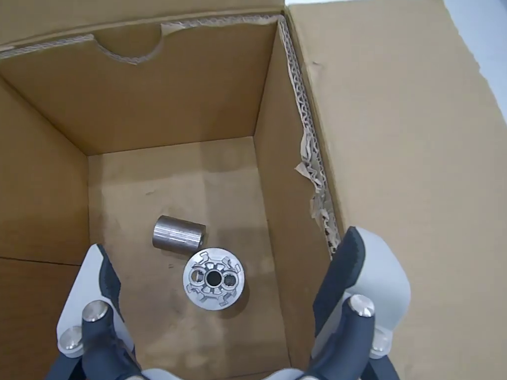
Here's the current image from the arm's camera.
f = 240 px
**Question:** How wide is the metal cylinder @ (173, 234), for grasping purposes?
**Answer:** 3.5 cm

**Question:** Tell me the distance between the cardboard box @ (122, 94) and the metal cylinder @ (173, 234).
**Answer:** 14.1 cm

